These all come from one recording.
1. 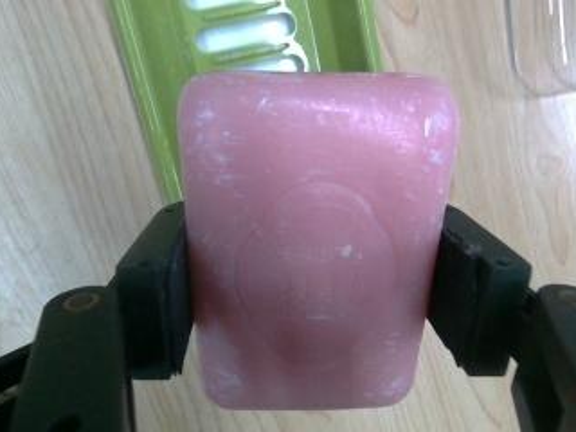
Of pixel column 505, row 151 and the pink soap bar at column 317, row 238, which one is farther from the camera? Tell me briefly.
Looks like pixel column 505, row 151.
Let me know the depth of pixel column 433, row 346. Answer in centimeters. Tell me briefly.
About 20.4 cm from the camera.
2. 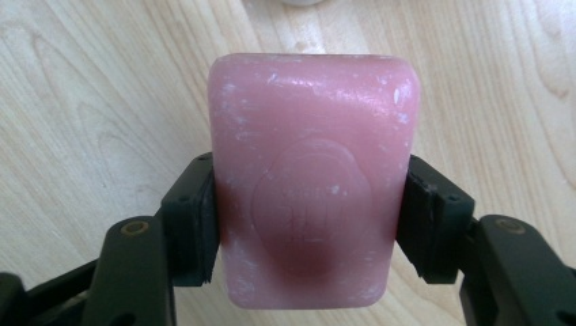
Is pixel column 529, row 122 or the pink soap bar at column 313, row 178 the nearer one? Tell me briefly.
The pink soap bar at column 313, row 178 is nearer.
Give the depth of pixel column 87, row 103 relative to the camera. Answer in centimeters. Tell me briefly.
It's about 13.0 cm away.
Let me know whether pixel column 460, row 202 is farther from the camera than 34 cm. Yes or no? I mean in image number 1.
No
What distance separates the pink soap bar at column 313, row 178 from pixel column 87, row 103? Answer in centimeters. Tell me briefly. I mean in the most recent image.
My estimate is 11.7 cm.
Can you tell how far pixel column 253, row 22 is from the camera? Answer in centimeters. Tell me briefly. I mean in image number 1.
15.9 cm or so.
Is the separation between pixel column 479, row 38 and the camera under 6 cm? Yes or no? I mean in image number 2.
No
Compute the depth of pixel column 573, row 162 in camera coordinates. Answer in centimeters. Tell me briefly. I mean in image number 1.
Approximately 20.4 cm.
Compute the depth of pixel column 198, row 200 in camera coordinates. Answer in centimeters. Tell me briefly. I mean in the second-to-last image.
About 6.9 cm.
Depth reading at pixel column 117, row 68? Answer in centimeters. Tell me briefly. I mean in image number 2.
Roughly 12.7 cm from the viewpoint.
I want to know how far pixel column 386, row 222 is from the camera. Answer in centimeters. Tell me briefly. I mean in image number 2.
Around 7.6 cm.
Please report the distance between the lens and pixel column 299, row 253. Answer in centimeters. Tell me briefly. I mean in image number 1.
Looks like 6.6 cm.
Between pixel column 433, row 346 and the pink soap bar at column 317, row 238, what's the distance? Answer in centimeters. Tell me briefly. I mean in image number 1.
That's roughly 16.9 cm.
